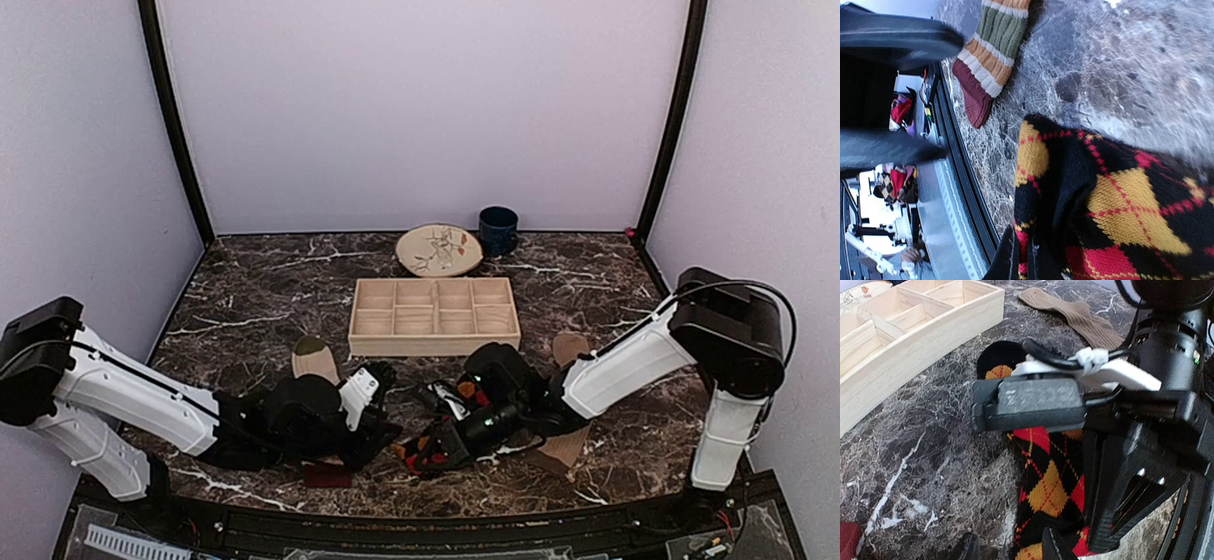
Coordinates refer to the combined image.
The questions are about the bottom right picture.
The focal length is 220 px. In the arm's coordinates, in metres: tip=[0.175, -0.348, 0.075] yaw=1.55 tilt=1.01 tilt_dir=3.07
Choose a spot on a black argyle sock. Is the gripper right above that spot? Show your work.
Black argyle sock: pixel (1052, 488)
Going straight down, the gripper lands at: (1003, 551)
Error right in the picture ≈ 0.040 m
Error up in the picture ≈ 0.049 m
Picture right, in the arm's axes = (cos(yaw), sin(yaw)) = (cos(1.55), sin(1.55)) = (0.021, 1.000)
Picture up, in the arm's axes = (-sin(yaw), cos(yaw)) = (-1.000, 0.021)
Move = error right × picture right + error up × picture up = 0.040 × (0.021, 1.000) + 0.049 × (-1.000, 0.021) = (-0.048, 0.041) m
New position = tip + move = (0.175, -0.348) + (-0.048, 0.041) = (0.127, -0.307) m
Distance to move = √((-0.048)² + 0.041²) = 0.063 m
Lined up (within 0.02 m)? 0.063 ≥ 0.02, so no
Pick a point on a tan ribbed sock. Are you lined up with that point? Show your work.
Tan ribbed sock: pixel (1081, 317)
Going straight down, the gripper lands at: (1003, 551)
Error right in the picture ≈ 0.124 m
Error up in the picture ≈ 0.313 m
Picture right, in the arm's axes = (cos(yaw), sin(yaw)) = (cos(1.55), sin(1.55)) = (0.021, 1.000)
Picture up, in the arm's axes = (-sin(yaw), cos(yaw)) = (-1.000, 0.021)
Move = error right × picture right + error up × picture up = 0.124 × (0.021, 1.000) + 0.313 × (-1.000, 0.021) = (-0.310, 0.131) m
New position = tip + move = (0.175, -0.348) + (-0.310, 0.131) = (-0.135, -0.217) m
Distance to move = √((-0.310)² + 0.131²) = 0.337 m
Lined up (within 0.02 m)? 0.337 ≥ 0.02, so no
